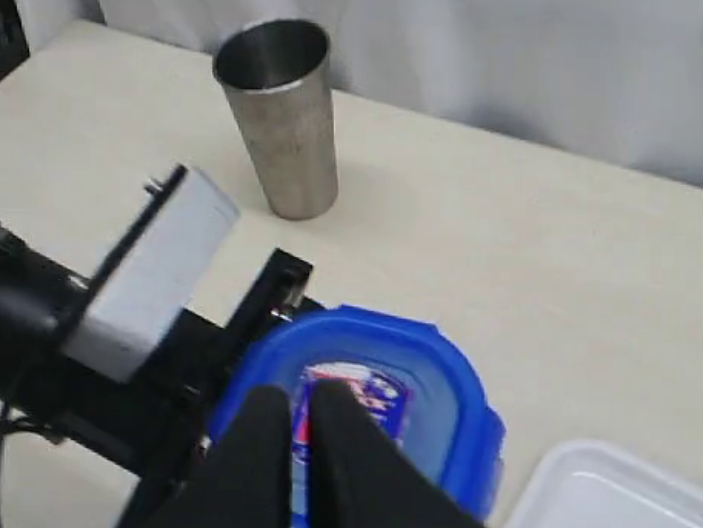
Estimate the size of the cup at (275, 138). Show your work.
Real size ≈ 16.1 cm
Opposite edges: (268, 21), (281, 216)
Apparent size = √((281 − 268)² + (216 − 21)²) = 195 px
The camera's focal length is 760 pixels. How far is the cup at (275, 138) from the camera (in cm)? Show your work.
Depth = focal length × real size / apparent size = 760 × 16.1 / 195 = 62.7 cm
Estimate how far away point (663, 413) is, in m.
0.49
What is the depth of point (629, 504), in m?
0.46
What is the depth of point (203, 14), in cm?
81.2
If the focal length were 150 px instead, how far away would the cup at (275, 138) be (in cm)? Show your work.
Depth = focal length × real size / apparent size = 150 × 16.1 / 195 = 12.4 cm
